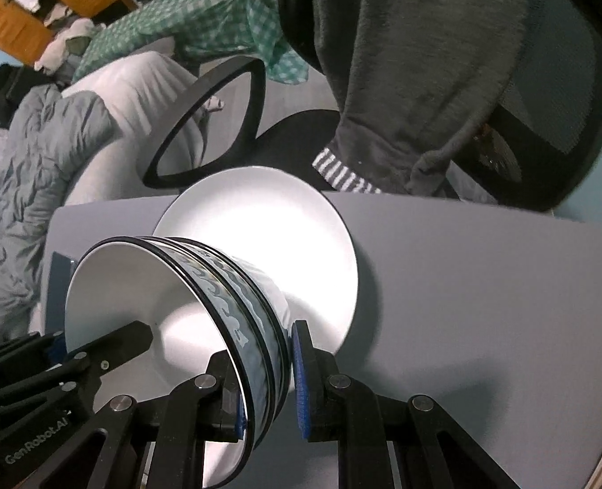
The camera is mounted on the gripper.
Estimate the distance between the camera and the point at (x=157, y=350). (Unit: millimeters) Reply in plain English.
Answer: 138 millimeters, roughly.
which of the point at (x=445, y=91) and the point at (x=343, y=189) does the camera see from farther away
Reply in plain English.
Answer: That's the point at (x=343, y=189).
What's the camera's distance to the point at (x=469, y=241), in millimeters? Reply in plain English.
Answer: Roughly 203 millimeters from the viewpoint.
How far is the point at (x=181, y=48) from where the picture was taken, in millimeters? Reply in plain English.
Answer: Depth: 1026 millimeters.
